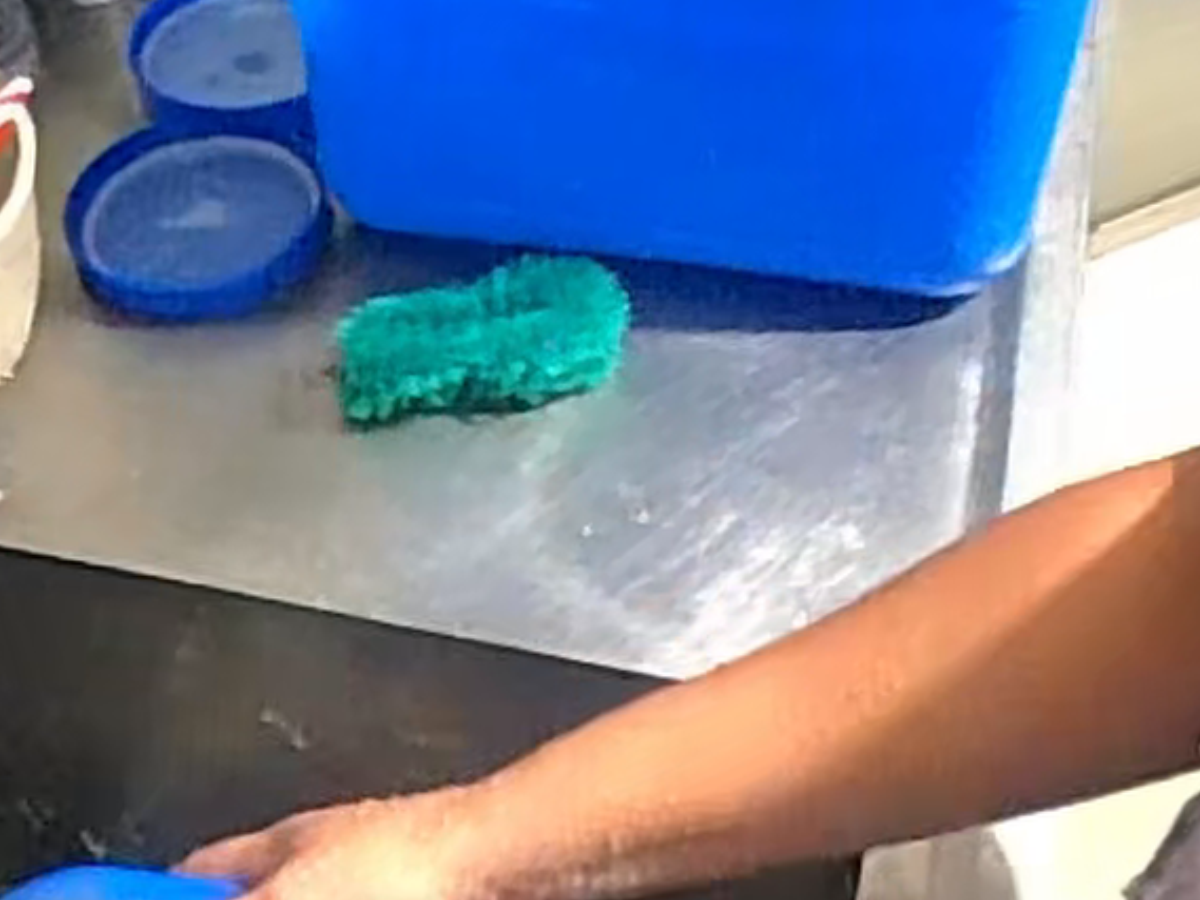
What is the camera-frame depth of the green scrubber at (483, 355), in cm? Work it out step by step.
Edge pixels: (333, 385), (631, 304)
True size across the line of sight ≈ 13.1 cm
Apparent size = √((631 - 333)² + (385 - 304)²) = 309 px
Focal length ≈ 1650 px
Distance from the camera = focal length × true size / apparent size = 1650 × 13.1 / 309 = 70.0 cm
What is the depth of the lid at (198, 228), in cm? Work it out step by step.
Edge pixels: (63, 227), (331, 227)
True size across the line of sight ≈ 12.7 cm
Apparent size = 331 - 63 = 268 px
Distance from the camera = focal length × true size / apparent size = 1650 × 12.7 / 268 = 78.2 cm
